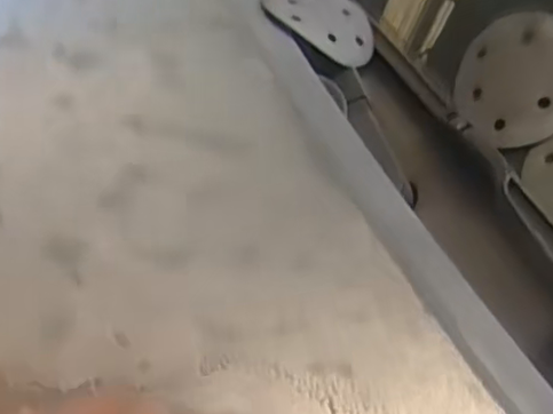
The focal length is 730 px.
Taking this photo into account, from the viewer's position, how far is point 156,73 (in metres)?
0.60

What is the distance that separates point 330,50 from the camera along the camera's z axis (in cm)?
69.0

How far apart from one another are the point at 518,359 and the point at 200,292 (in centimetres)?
19.4

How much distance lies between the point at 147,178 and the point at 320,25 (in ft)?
0.92

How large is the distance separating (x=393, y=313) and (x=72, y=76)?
314 mm

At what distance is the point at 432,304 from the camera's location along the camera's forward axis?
456mm

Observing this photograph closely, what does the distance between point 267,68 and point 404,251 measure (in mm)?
217

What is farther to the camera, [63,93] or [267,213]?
[63,93]

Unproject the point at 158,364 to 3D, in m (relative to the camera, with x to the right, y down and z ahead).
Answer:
(-0.066, 0.089, 0.407)

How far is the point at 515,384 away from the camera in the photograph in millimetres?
425

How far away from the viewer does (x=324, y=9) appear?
72.4 centimetres

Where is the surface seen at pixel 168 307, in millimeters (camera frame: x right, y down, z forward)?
(-64, 60, 431)

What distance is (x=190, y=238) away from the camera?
1.537 ft

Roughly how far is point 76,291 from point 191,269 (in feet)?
0.23

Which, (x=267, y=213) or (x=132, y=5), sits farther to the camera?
(x=132, y=5)

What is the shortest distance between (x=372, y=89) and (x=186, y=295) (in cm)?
36.3

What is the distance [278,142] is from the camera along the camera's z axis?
543 millimetres

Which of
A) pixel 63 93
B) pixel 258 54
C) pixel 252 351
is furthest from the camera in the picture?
pixel 258 54

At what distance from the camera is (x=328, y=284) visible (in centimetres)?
45.5

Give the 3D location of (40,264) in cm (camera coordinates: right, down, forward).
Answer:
(-14.5, 3.5, 44.1)

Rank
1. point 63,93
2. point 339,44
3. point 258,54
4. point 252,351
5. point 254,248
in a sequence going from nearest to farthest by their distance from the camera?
1. point 252,351
2. point 254,248
3. point 63,93
4. point 258,54
5. point 339,44

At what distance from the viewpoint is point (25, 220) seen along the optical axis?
18.27 inches
